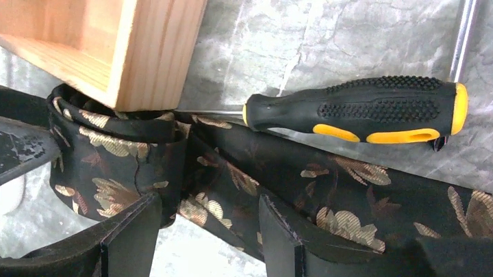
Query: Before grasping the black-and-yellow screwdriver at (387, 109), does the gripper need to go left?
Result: No
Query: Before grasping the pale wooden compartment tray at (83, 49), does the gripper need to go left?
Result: Yes
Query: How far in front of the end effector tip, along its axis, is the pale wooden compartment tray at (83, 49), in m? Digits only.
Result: 0.114
